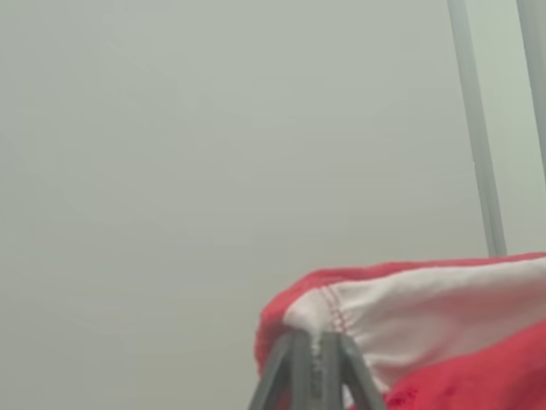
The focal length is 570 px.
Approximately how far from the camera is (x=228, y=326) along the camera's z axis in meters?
0.699

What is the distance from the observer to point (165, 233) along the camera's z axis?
653 mm

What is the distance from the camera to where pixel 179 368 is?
0.659m

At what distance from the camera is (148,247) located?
0.640 metres

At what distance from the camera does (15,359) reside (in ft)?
1.822

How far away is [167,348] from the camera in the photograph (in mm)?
652

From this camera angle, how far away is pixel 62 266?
58.4 centimetres

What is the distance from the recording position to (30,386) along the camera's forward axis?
56.3 cm

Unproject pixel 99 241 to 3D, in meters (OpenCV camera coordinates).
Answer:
(-0.176, 0.039, 0.605)

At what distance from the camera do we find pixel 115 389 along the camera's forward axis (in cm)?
61.5
